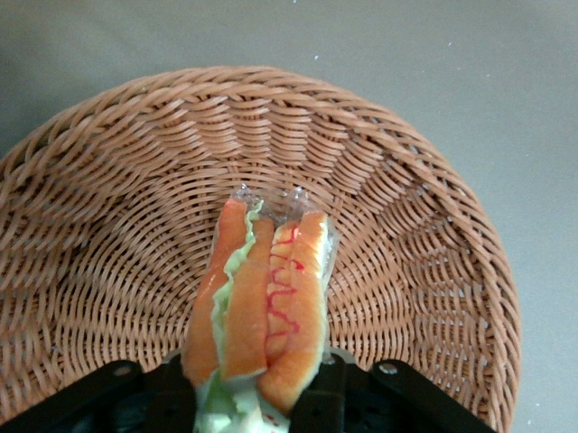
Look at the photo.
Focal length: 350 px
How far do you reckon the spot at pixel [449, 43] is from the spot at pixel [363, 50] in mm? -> Approx. 57 mm
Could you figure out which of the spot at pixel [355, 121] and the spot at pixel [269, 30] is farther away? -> The spot at pixel [269, 30]
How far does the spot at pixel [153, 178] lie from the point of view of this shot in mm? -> Approx. 203 mm
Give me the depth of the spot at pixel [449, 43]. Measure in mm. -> Approx. 225 mm
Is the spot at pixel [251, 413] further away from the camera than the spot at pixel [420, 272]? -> No
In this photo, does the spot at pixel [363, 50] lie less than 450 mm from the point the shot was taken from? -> Yes
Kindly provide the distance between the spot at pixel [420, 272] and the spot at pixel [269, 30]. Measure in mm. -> Approx. 173 mm
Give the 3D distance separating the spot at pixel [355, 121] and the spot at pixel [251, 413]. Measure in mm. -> Approx. 129 mm
